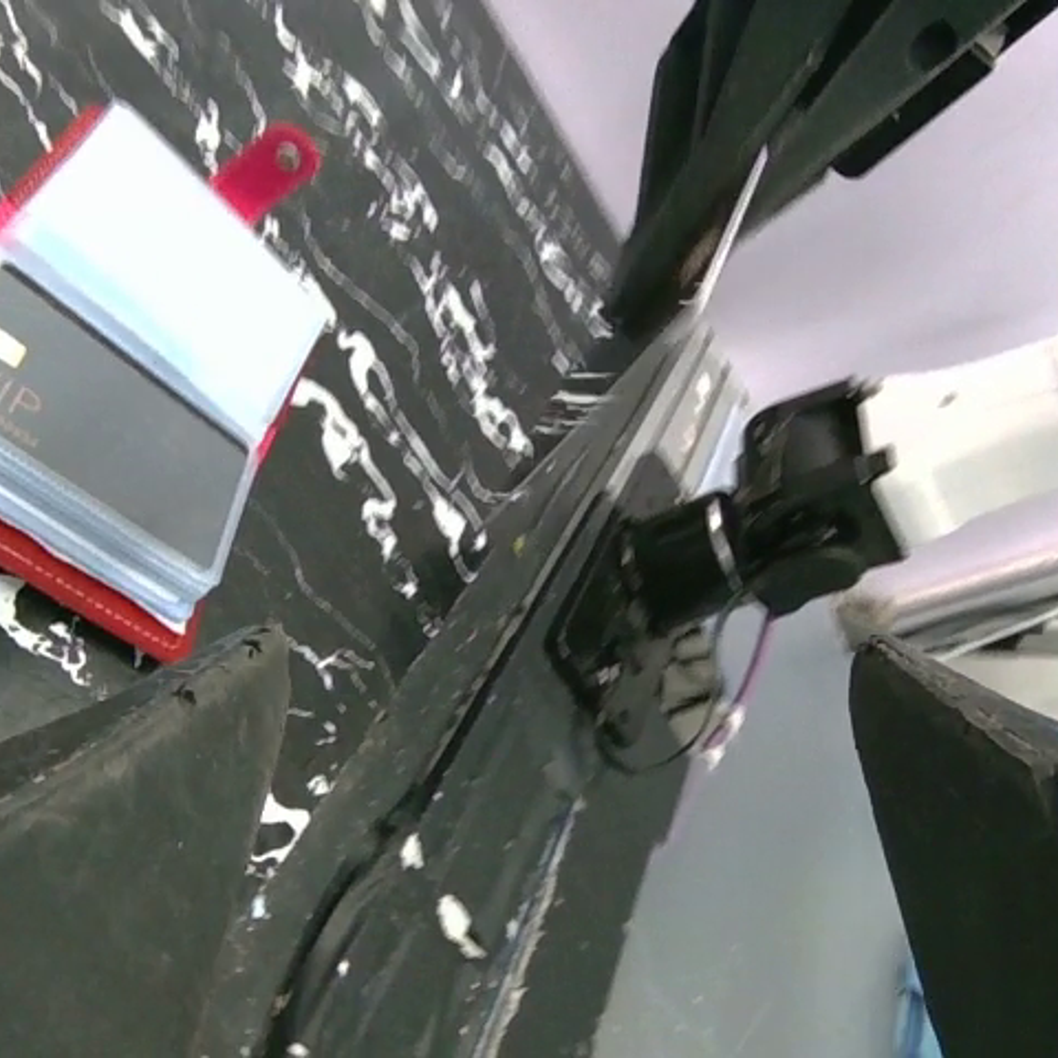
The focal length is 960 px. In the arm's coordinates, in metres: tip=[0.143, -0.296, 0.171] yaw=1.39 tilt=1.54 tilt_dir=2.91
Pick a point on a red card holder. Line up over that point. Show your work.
Red card holder: at (270, 170)
Spot straight below the gripper: (17, 843)
Gap right in the image ~ -0.008 m, after correcting for the viewing angle (in raw pixels, the point is right of the landing spot)
Gap up in the image ~ 0.235 m
Image right, in the arm's axes = (cos(yaw), sin(yaw)) = (cos(1.39), sin(1.39)) = (0.180, 0.984)
Image up, in the arm's axes = (-sin(yaw), cos(yaw)) = (-0.984, 0.180)
Move = gap right * image right + gap up * image up = -0.008 * (0.180, 0.984) + 0.235 * (-0.984, 0.180) = (-0.233, 0.034) m
New position = tip + move = (0.143, -0.296) + (-0.233, 0.034) = (-0.090, -0.262) m
Length of the move = sqrt((-0.233)**2 + 0.034**2) = 0.235 m
Already lined up (within 0.02 m)? 0.235 >= 0.02, so no
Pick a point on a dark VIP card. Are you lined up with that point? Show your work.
Dark VIP card: at (69, 402)
Spot straight below the gripper: (17, 843)
Gap right in the image ~ -0.035 m, after correcting for the viewing angle (in raw pixels, the point is right of the landing spot)
Gap up in the image ~ 0.106 m
Image right, in the arm's axes = (cos(yaw), sin(yaw)) = (cos(1.39), sin(1.39)) = (0.180, 0.984)
Image up, in the arm's axes = (-sin(yaw), cos(yaw)) = (-0.984, 0.180)
Move = gap right * image right + gap up * image up = -0.035 * (0.180, 0.984) + 0.106 * (-0.984, 0.180) = (-0.111, -0.015) m
New position = tip + move = (0.143, -0.296) + (-0.111, -0.015) = (0.032, -0.311) m
Length of the move = sqrt((-0.111)**2 + (-0.015)**2) = 0.112 m
Lined up (within 0.02 m)? 0.112 >= 0.02, so no
